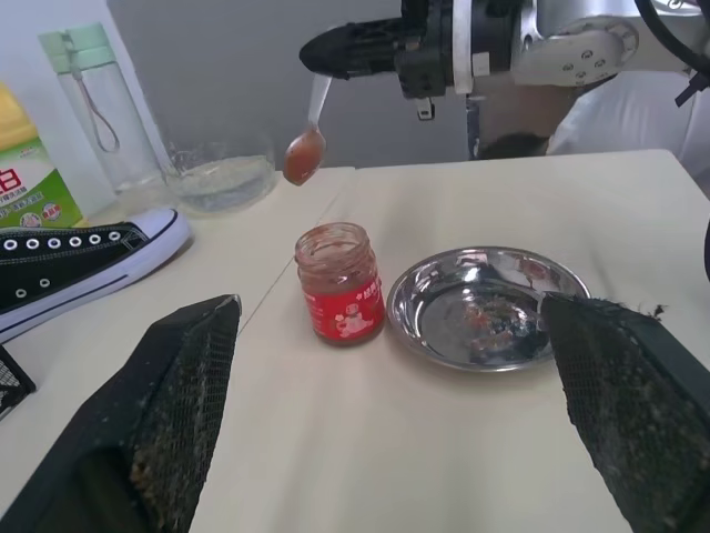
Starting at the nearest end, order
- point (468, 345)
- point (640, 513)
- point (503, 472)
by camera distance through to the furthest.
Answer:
point (640, 513) < point (503, 472) < point (468, 345)

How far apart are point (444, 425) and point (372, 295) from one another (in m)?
0.102

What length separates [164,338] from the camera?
0.073 meters

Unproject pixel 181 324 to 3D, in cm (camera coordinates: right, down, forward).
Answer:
(-3.0, 0.9, 7.6)

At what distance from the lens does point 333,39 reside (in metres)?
0.273

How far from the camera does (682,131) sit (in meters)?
0.740

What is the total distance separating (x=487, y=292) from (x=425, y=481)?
0.157 meters

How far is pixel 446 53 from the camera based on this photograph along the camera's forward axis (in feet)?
0.830

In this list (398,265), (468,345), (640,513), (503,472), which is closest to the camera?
(640,513)

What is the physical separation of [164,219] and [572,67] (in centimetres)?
42.6

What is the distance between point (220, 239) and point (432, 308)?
0.991ft

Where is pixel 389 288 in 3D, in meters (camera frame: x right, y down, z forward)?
(0.031, 0.015, 0.379)

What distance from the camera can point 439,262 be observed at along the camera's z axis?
0.361m

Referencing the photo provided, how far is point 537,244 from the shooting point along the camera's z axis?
1.308 ft

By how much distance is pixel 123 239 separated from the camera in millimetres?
461

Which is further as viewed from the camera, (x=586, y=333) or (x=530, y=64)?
(x=530, y=64)

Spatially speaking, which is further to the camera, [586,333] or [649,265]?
[649,265]

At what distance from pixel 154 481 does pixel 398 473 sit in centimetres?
20.3

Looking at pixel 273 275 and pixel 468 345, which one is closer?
pixel 468 345

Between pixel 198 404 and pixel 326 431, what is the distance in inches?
8.29

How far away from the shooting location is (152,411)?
0.060 metres

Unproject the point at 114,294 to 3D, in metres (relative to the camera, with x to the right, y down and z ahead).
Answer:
(-0.252, 0.025, 0.460)

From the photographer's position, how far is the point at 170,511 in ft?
0.210
